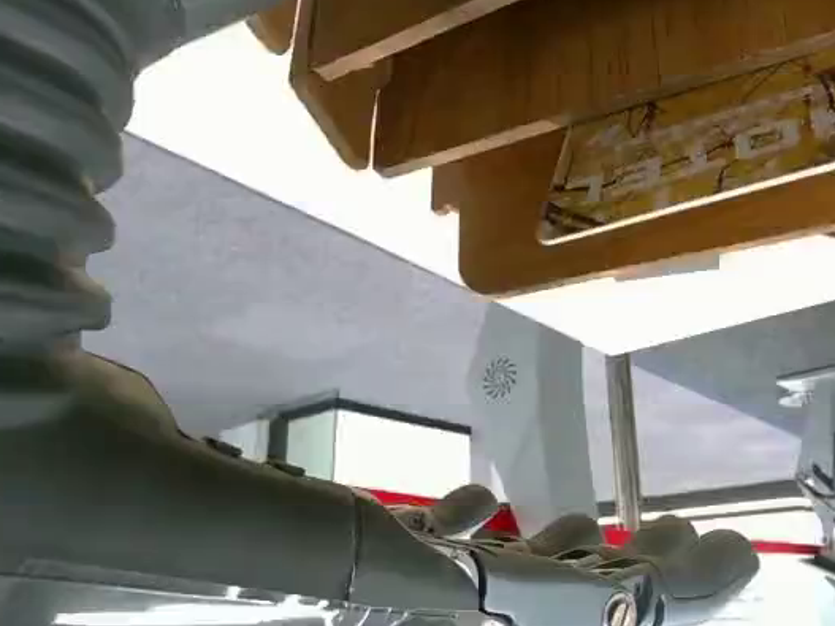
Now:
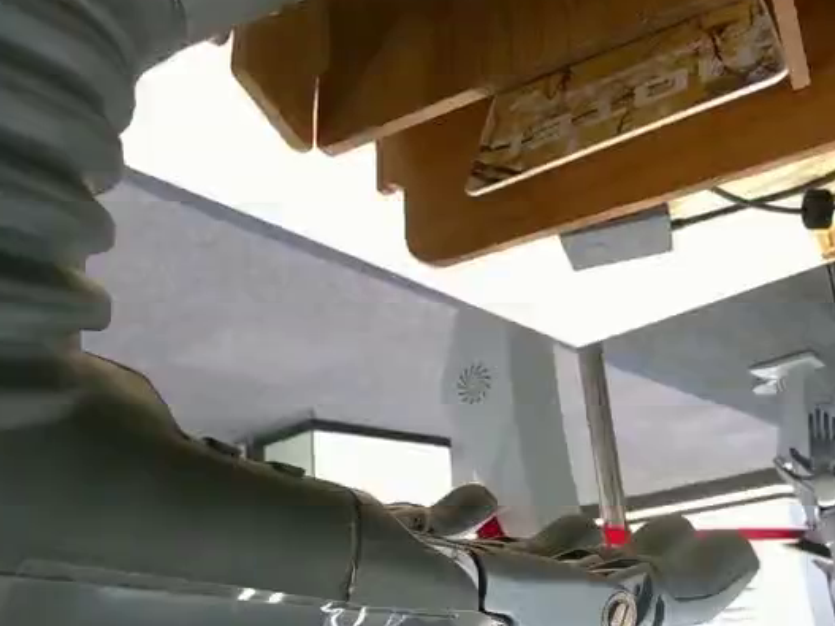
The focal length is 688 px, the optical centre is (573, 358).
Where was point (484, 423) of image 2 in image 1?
[506, 417]
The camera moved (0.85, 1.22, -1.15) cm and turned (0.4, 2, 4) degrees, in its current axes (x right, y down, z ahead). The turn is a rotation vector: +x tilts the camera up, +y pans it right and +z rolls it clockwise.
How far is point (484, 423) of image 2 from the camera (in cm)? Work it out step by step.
Match in image 1: (506, 417)
Lens distortion: small
Without the rotation = (506, 417) rotated by (-0.4, -2, -4) degrees = (486, 427)
Disparity in y = 427 - 423 = 4 px, too small to triangulate
Depth: about 149.0 cm
